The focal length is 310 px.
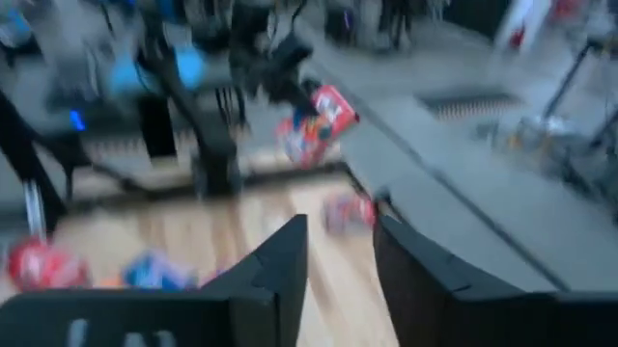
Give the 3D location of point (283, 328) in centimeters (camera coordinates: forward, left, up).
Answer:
(6.8, 0.7, -3.3)

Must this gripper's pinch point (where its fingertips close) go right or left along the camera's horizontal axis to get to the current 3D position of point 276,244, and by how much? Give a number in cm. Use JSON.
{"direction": "left", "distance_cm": 2.0}

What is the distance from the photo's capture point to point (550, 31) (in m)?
5.599

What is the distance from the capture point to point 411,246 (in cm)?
8.0

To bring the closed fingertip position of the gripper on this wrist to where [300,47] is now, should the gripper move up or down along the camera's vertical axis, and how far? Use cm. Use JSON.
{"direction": "up", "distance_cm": 23.8}

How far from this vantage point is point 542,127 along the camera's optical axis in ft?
10.329

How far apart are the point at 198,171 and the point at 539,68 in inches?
240.59

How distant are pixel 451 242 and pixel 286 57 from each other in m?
1.814

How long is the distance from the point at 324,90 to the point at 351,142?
91.24 inches

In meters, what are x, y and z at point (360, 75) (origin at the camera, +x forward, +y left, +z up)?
(4.217, -0.633, 1.361)

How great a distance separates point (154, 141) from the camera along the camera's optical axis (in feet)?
3.487

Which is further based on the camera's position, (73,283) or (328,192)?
(328,192)

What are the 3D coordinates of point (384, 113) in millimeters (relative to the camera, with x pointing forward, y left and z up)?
(3371, -765, 682)

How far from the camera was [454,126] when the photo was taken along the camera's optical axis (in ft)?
10.734

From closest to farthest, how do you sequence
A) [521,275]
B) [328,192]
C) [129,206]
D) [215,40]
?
[215,40] → [129,206] → [328,192] → [521,275]

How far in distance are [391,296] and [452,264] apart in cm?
2.6

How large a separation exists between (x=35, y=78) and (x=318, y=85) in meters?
1.052

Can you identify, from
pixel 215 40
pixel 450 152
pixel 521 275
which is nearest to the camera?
pixel 215 40

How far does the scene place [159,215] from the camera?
0.736 meters

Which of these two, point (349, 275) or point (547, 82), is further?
point (547, 82)

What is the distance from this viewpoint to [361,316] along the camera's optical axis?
0.595 meters

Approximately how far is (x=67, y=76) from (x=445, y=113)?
11.212ft

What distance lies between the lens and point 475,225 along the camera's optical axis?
6.957ft

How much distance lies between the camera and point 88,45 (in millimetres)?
1254

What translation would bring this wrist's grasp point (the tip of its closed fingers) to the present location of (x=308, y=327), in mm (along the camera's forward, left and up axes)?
(458, 20, -256)

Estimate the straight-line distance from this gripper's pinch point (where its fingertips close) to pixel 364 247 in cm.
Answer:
64.8

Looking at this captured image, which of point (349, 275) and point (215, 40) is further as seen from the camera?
point (349, 275)
